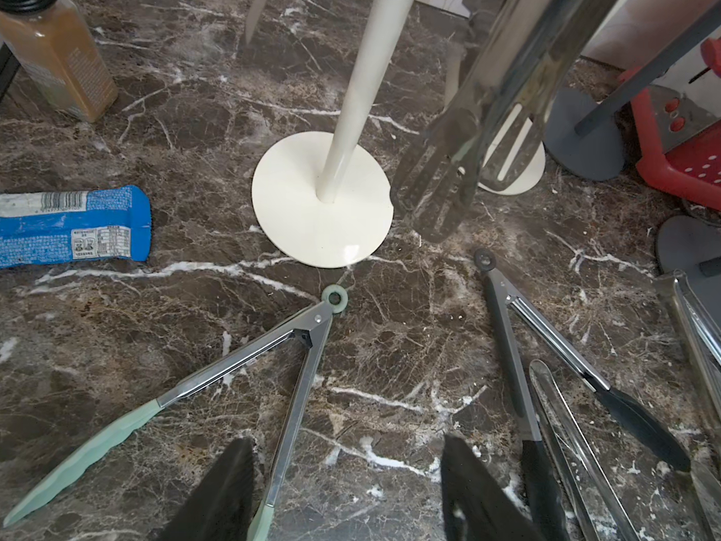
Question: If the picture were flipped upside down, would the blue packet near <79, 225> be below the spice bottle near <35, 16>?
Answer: no

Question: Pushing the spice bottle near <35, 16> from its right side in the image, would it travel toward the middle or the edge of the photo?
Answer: the edge

